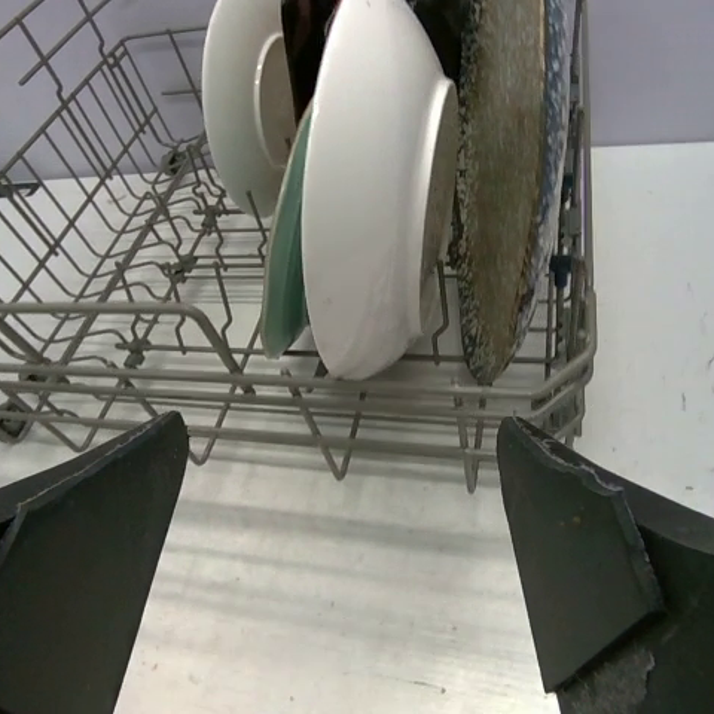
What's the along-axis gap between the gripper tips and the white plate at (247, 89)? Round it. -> 15 in
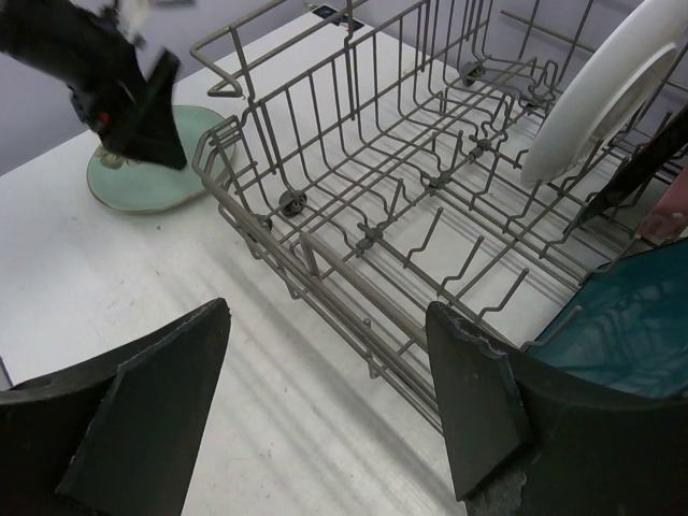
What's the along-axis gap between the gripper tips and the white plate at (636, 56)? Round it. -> 9 in
